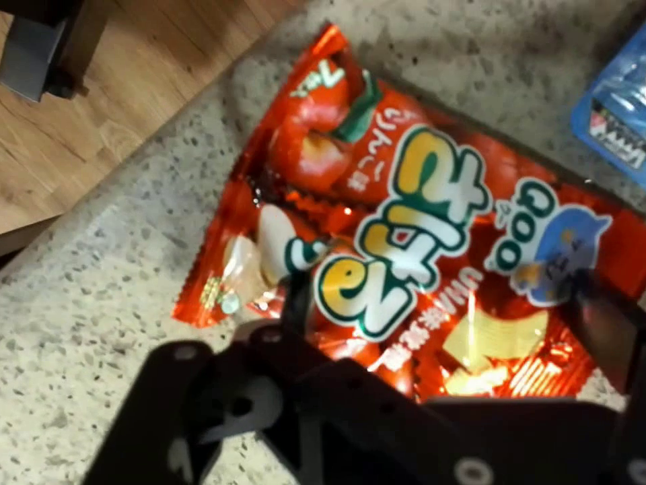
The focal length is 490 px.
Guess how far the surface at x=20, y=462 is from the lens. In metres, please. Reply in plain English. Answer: I'd say 0.200 m.
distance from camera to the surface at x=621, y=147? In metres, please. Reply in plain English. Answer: Approximately 0.153 m.
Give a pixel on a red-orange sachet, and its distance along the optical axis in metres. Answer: x=419, y=223, 0.151 m
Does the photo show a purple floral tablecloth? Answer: nope
